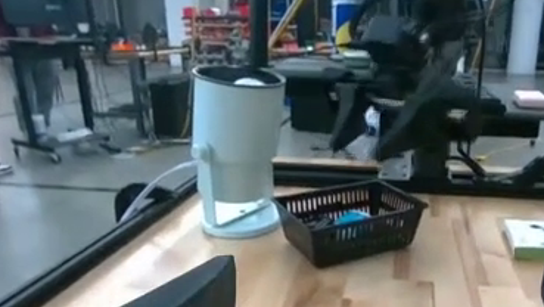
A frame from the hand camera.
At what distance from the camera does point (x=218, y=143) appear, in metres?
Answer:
Maybe 0.528 m.
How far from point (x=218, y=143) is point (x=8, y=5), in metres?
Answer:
About 3.179 m apart.
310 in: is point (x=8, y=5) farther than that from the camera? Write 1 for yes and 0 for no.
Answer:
0
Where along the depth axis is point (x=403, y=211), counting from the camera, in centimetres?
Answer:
That's 45.5 cm.
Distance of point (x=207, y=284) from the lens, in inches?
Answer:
3.5 in, roughly.
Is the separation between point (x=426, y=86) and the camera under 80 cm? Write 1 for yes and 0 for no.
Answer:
1
